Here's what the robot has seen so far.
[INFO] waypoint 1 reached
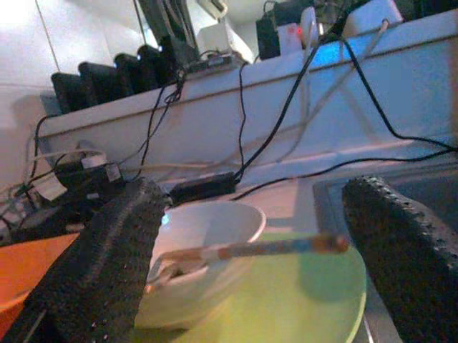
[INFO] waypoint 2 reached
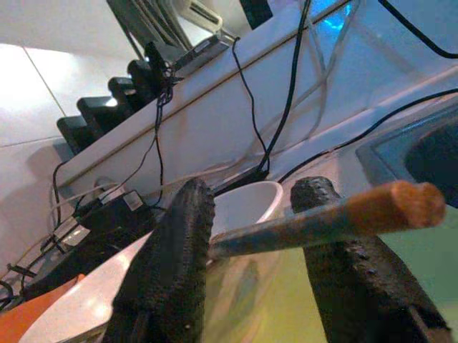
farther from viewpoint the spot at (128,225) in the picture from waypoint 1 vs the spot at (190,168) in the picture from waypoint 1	the spot at (190,168) in the picture from waypoint 1
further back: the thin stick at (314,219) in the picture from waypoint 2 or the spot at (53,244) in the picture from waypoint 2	the spot at (53,244) in the picture from waypoint 2
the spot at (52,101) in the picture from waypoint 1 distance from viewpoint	783 mm
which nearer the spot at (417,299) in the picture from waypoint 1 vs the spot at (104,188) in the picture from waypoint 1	the spot at (417,299) in the picture from waypoint 1
